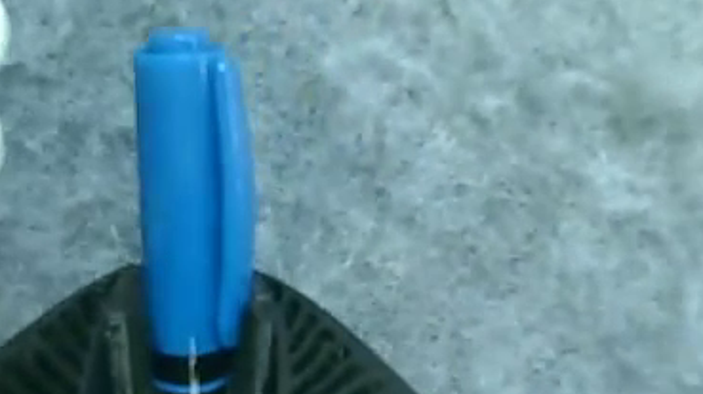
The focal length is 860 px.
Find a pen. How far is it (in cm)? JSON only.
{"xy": [195, 141], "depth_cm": 11.1}
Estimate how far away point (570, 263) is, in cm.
14.7
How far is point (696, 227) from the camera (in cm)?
14.7
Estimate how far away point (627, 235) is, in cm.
14.7
